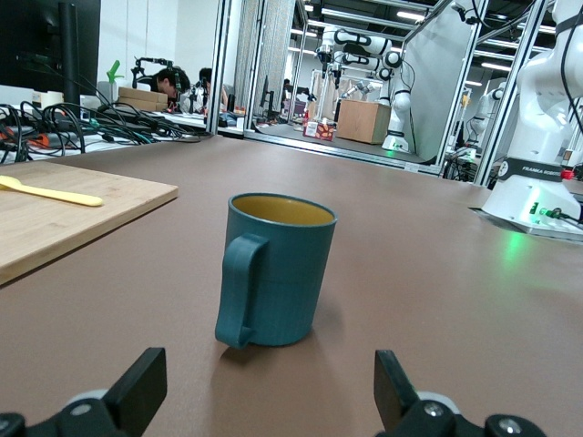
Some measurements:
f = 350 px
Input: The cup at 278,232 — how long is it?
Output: 4.8 inches
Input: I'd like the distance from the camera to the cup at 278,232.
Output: 8.9 inches
